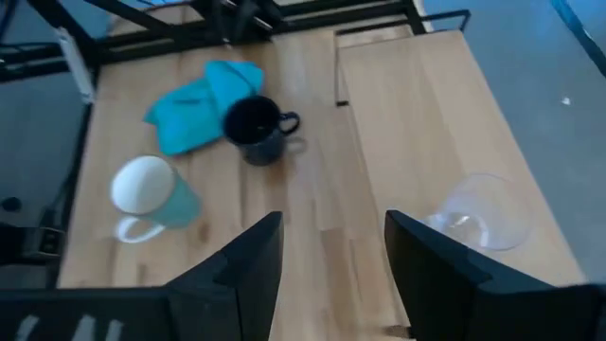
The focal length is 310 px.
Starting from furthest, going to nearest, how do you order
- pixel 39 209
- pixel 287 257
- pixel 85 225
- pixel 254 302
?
pixel 39 209 > pixel 85 225 > pixel 287 257 > pixel 254 302

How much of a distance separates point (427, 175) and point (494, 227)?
0.094 m

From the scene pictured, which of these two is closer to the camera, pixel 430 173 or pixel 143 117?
pixel 430 173

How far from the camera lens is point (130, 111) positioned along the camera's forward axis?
26.16 inches

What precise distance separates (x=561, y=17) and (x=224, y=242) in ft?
7.696

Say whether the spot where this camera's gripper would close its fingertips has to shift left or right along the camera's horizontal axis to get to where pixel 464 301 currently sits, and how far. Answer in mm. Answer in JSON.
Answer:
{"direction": "right", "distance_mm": 21}

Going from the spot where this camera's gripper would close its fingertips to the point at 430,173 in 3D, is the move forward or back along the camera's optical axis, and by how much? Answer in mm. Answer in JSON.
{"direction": "forward", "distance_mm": 277}

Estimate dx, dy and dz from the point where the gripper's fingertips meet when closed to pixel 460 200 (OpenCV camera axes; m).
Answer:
(0.171, 0.017, 0.257)

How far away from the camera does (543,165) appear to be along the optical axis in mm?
1420

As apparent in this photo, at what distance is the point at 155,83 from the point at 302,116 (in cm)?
35.4

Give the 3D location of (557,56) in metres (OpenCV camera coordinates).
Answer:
(1.389, -0.640, 1.698)

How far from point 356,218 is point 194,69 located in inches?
19.70

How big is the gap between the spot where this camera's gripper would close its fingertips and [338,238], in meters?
0.416

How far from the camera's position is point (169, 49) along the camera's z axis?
2.395 ft

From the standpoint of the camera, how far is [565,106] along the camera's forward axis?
1.554m

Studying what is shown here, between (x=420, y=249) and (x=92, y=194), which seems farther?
(x=92, y=194)

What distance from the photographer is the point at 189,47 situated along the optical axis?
0.731 metres

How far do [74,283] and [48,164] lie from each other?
1556mm

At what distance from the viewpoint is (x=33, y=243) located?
0.493m

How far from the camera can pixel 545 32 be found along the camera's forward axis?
1.778 m

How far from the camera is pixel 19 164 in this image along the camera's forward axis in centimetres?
167.4

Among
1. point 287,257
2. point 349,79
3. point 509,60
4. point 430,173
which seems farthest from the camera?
point 509,60

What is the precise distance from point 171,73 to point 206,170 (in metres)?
0.279

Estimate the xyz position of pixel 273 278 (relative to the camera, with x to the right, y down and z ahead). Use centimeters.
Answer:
(-1.0, 3.1, 8.8)

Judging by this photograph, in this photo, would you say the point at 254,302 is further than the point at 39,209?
No

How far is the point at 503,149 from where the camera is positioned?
0.392 metres

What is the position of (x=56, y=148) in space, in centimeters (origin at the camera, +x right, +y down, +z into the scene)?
(-142.0, -12.6, 170.3)
